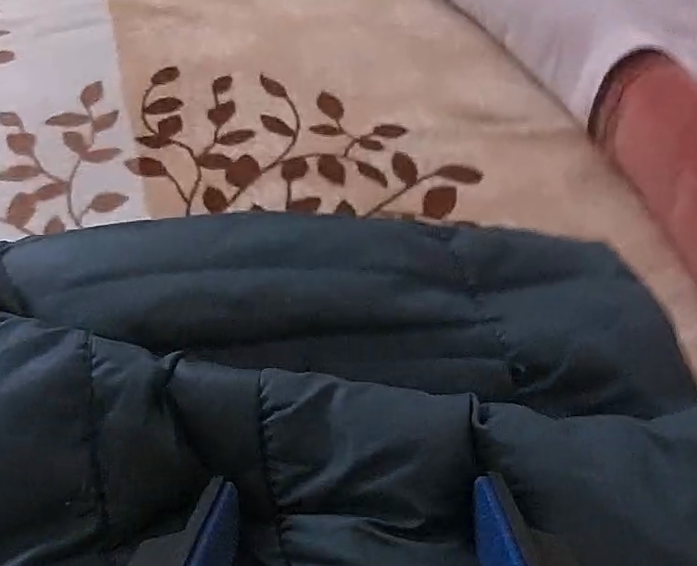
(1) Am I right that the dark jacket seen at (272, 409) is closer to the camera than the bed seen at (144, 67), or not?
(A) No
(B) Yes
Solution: B
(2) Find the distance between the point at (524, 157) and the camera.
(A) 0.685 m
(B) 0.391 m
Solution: B
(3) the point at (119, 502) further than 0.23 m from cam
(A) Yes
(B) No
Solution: B
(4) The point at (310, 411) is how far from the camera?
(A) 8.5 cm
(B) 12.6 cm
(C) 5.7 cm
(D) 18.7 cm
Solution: B
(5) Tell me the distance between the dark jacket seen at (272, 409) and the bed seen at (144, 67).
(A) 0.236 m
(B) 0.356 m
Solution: B
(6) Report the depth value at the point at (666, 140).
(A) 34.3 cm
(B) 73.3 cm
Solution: A
